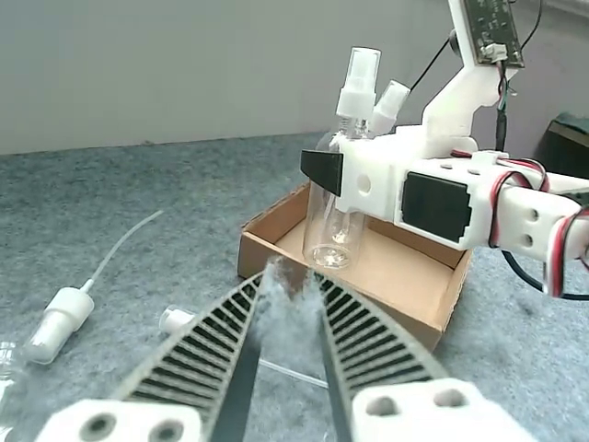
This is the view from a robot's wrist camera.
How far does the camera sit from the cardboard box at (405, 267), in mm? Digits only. 379
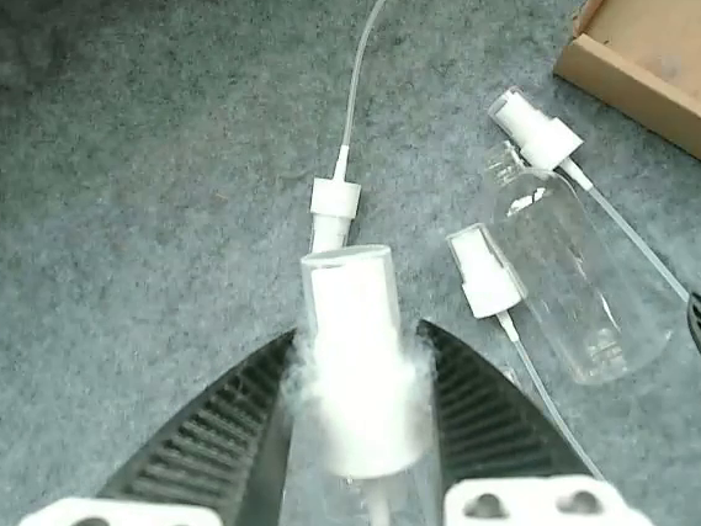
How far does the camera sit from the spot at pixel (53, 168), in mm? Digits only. 299
